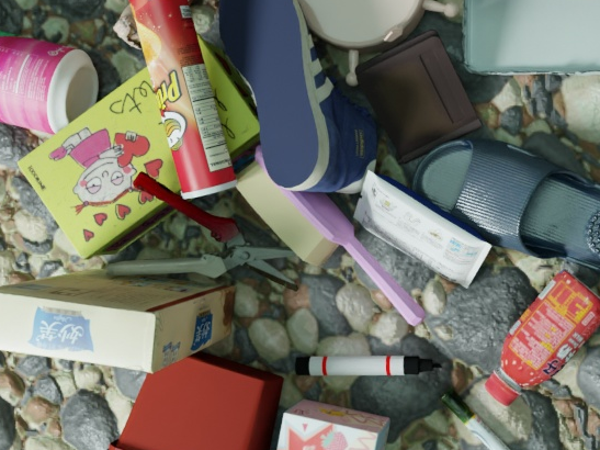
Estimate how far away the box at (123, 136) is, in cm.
99.2
